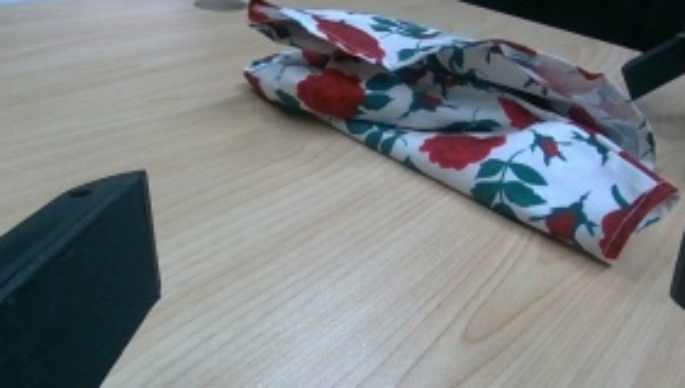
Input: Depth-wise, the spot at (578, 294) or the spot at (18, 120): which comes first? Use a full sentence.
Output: Of the spot at (578, 294) and the spot at (18, 120), the camera is closer to the spot at (578, 294).
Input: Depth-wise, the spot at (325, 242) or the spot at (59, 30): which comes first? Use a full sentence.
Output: Of the spot at (325, 242) and the spot at (59, 30), the camera is closer to the spot at (325, 242).
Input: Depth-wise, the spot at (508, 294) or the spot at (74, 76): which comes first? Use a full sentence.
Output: Of the spot at (508, 294) and the spot at (74, 76), the camera is closer to the spot at (508, 294).
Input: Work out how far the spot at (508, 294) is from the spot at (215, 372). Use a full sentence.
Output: As the crow flies, the spot at (508, 294) to the spot at (215, 372) is 4.2 in.
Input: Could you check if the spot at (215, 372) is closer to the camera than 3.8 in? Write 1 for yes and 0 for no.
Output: 0
